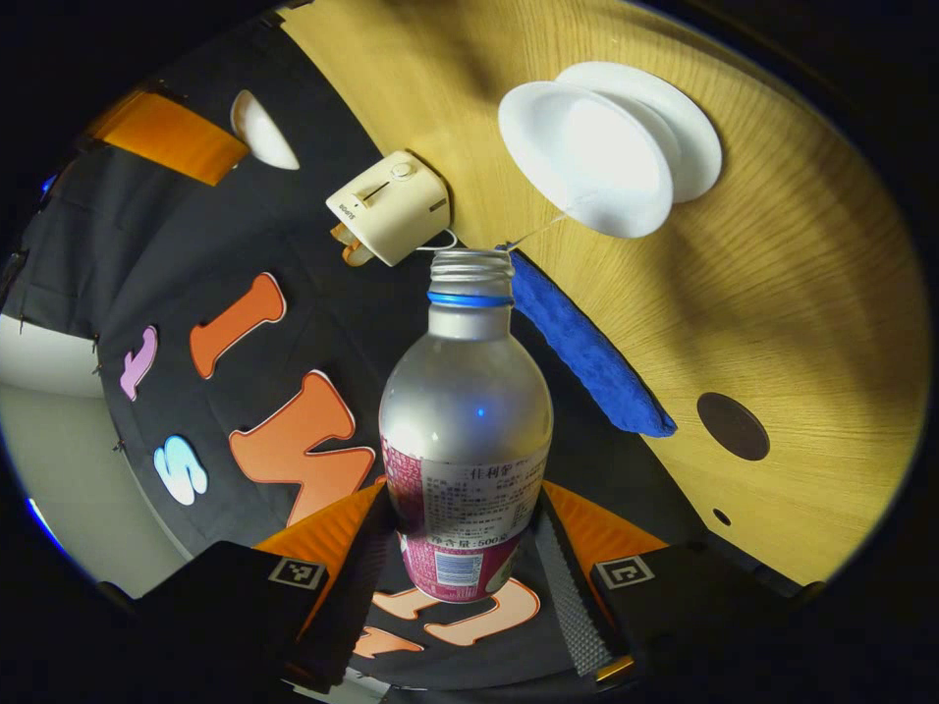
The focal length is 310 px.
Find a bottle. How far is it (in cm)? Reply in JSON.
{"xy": [468, 404], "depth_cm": 8.4}
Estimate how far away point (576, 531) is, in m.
0.09
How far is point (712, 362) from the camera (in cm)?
20.3
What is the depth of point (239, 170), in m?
0.43
